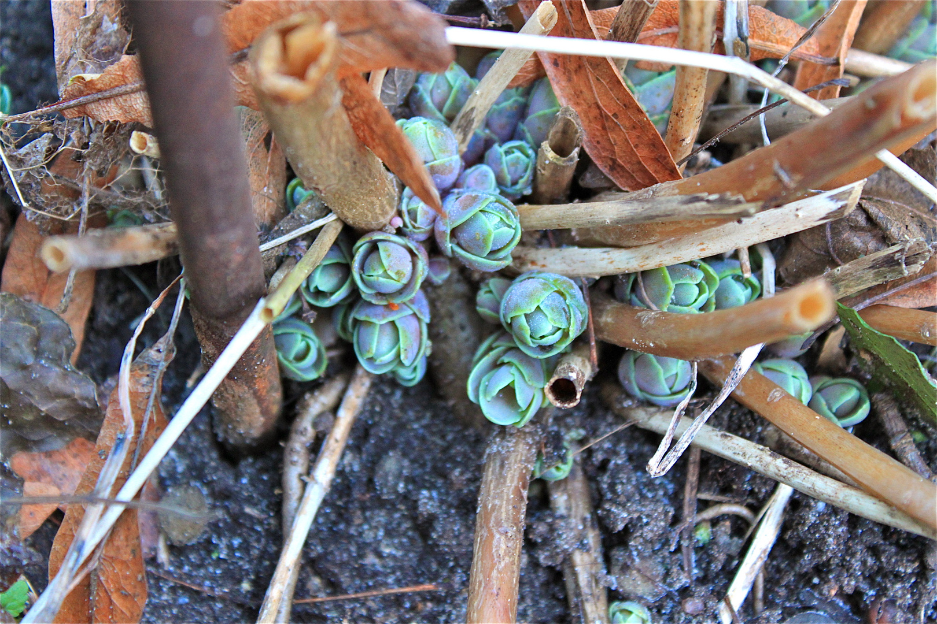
- Along the viewing direction, how far away is the orange dried leaf near [386, 138]? Don't use digits.
- thirteen centimetres
- For the tan stalk near [317, 120] and the green succulent rosette near [671, 288], which is farther from the camera?
- the green succulent rosette
- Compare the depth of the hollow stem near [712, 325] and the cluster of succulents near [522, 342]; which is closer to the camera?
- the hollow stem
- Give me the depth of the bamboo-like stalk near [689, 241]. Don't use digits.
- fifteen centimetres
- Let me check the distance from the bamboo-like stalk near [689, 241] to the point at [407, 214]. Don't use digits.
- five centimetres
- Let me know the depth of the point at [364, 412]. Don't use digits.
- eighteen centimetres
- So how far is the orange dried leaf near [386, 138] from the cluster of succulents near [522, 342]? Don't use digits.
- five centimetres
